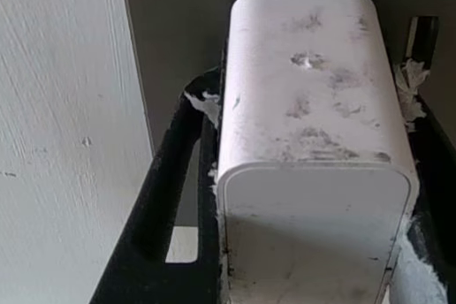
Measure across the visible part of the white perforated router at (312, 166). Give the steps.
Physical span ≈ 2.9 cm
Opposite edges: (219, 165), (415, 169)
Span in the image = √((415 − 219)² + (169 − 165)²) = 196 px
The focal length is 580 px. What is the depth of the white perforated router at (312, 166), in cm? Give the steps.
Depth = focal length × physical span ÷ span in the image = 580 × 2.9 ÷ 196 = 8.6 cm
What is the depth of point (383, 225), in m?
0.09
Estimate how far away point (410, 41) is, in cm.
11.7
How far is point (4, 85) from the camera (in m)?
0.14
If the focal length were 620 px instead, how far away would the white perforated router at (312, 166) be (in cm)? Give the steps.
Depth = focal length × physical span ÷ span in the image = 620 × 2.9 ÷ 196 = 9.2 cm
